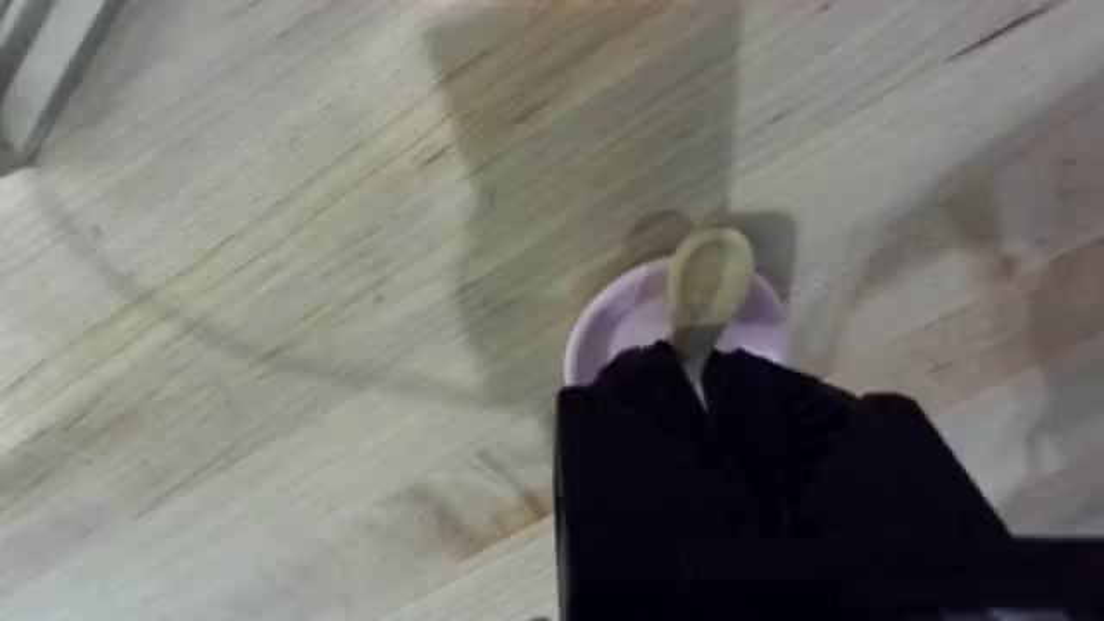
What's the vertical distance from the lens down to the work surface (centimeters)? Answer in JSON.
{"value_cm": 18.7}

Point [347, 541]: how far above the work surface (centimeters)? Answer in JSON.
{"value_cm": 0.0}

